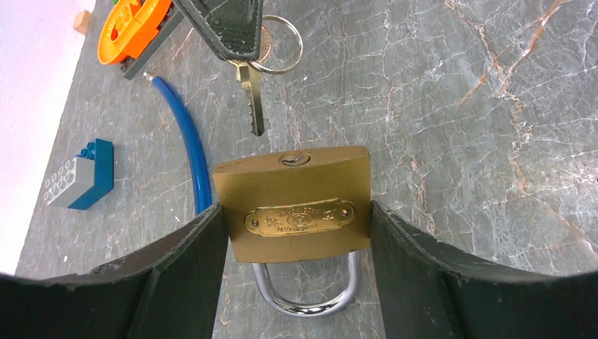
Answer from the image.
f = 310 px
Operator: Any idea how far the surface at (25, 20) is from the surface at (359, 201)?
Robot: 63.8 cm
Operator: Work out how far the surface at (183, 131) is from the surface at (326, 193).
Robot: 20.2 cm
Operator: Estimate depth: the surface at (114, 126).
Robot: 38.5 cm
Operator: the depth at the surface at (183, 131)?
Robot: 28.4 cm
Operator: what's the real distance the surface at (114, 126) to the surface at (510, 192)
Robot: 42.1 cm
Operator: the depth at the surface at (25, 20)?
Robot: 48.4 cm
